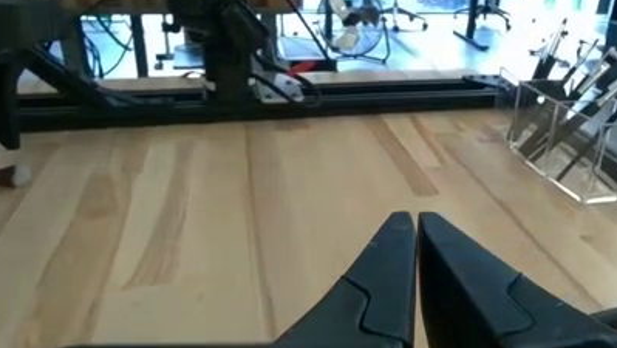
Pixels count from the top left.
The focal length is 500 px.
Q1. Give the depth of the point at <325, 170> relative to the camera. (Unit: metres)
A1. approx. 0.489 m

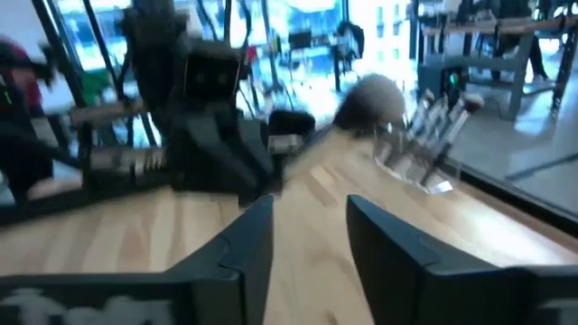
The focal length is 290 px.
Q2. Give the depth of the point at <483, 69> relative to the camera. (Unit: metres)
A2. approx. 2.918 m

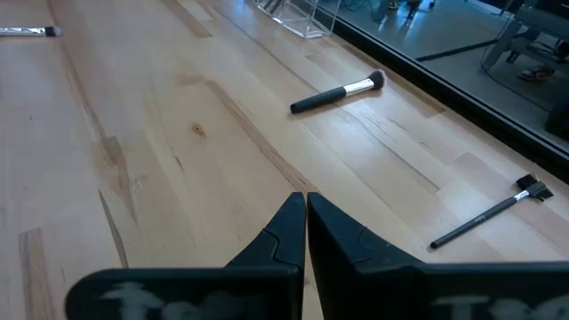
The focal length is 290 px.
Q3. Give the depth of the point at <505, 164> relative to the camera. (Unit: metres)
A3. approx. 0.277 m

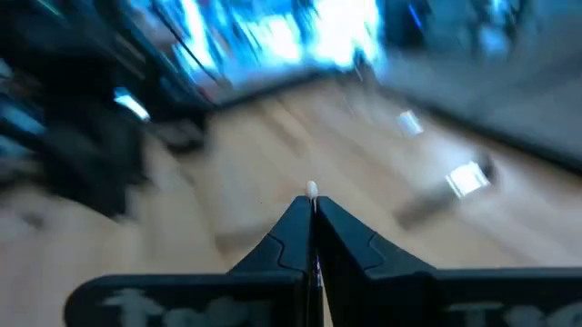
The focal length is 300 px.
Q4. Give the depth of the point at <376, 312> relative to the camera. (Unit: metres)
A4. approx. 0.055 m

